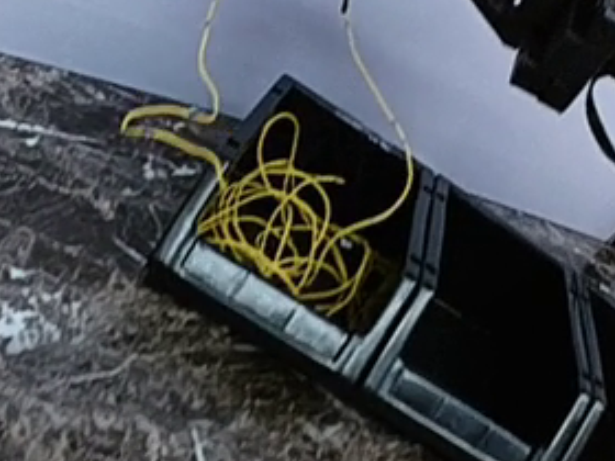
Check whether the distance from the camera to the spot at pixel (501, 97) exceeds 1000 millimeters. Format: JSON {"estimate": false}
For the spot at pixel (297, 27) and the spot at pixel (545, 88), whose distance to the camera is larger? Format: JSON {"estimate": "spot at pixel (297, 27)"}
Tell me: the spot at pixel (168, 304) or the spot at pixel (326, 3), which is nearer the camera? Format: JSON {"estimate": "spot at pixel (168, 304)"}
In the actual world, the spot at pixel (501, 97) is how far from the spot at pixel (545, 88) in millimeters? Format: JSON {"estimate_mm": 392}
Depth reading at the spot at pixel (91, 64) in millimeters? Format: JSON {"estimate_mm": 549}
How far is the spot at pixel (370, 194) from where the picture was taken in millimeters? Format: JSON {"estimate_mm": 503}
